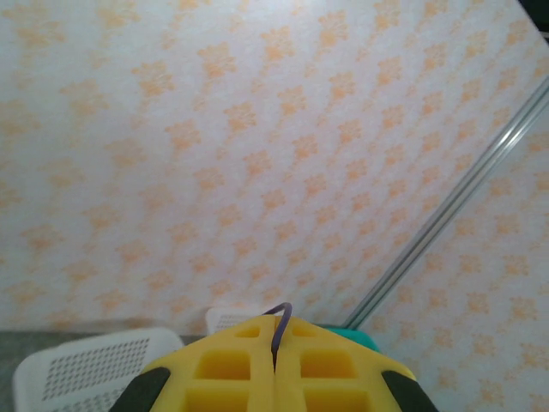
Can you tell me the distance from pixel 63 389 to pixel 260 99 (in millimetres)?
574

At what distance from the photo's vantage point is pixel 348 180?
28.20 inches

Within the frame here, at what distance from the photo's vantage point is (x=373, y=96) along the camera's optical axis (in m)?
0.62

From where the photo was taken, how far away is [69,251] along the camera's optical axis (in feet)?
1.87

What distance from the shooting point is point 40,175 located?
486 mm

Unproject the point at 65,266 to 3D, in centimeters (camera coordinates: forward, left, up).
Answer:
(58.4, 35.7, -10.4)

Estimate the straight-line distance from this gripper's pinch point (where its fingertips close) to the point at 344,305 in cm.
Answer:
96.3

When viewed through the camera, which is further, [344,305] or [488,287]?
[344,305]

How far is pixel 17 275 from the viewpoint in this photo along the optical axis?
0.56 meters

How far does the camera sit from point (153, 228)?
0.61 metres

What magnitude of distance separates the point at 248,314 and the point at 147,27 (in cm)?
64.1

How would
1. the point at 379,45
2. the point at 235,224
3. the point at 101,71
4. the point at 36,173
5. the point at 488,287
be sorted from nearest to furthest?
the point at 101,71
the point at 36,173
the point at 379,45
the point at 235,224
the point at 488,287

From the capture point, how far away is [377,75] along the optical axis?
59.6cm

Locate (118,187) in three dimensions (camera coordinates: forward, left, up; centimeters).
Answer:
(54.0, 24.3, 3.1)

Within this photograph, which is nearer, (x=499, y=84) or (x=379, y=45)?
(x=379, y=45)

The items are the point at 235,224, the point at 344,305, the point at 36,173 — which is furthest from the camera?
the point at 344,305

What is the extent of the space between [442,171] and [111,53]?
0.74 meters

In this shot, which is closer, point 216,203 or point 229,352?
point 229,352

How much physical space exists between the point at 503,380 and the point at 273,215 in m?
0.61

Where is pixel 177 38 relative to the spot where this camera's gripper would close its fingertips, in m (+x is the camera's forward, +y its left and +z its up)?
(0.358, 0.127, 0.262)

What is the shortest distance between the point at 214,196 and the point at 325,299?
19.62 inches

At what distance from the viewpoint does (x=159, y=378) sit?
61mm

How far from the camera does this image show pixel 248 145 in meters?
0.58

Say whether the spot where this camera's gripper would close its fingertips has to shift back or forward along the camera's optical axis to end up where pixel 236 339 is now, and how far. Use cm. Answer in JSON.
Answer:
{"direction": "back", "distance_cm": 1.7}

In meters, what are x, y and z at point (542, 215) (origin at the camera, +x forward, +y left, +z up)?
(0.728, -0.593, -0.018)

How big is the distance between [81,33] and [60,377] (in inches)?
20.30

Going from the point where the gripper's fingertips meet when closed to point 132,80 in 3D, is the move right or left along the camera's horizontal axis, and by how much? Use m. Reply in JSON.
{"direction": "left", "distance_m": 0.190}
